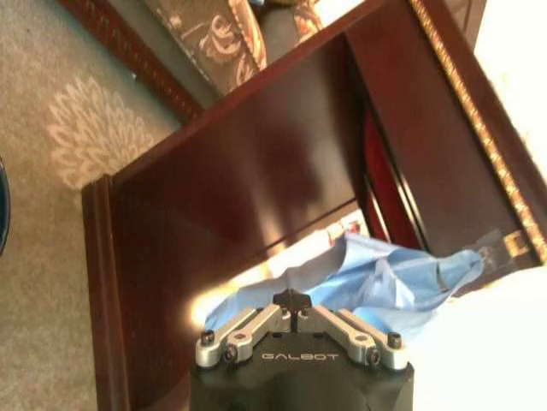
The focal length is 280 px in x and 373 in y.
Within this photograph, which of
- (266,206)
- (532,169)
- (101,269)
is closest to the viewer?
(532,169)

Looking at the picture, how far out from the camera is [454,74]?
482 millimetres

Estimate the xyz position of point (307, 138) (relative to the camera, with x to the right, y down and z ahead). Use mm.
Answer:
(84, -149, 793)

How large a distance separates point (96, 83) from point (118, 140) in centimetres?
14.0

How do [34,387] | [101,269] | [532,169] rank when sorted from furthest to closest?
[101,269], [34,387], [532,169]

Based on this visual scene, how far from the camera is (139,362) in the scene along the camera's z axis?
1.894 ft

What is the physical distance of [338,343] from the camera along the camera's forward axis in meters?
0.14

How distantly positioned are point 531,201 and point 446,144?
13.0 centimetres

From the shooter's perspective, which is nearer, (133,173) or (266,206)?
(133,173)

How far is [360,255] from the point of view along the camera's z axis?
428 mm

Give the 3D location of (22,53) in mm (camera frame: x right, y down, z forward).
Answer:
(-578, -262, 627)

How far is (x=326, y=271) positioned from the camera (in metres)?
0.45

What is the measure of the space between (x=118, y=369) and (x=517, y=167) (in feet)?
2.43

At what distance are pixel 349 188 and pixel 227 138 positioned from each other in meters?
0.73

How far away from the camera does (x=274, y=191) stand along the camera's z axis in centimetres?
97.6

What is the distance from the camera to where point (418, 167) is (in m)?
0.48

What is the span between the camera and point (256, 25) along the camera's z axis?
98.3 centimetres

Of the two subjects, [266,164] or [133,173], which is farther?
[266,164]

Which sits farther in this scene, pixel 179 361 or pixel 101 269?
pixel 179 361

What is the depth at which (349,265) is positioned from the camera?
42.1cm

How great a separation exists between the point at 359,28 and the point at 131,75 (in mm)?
803

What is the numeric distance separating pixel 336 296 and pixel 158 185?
1.629ft

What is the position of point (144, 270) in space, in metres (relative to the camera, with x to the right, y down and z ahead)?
(-0.322, 0.113, 0.671)
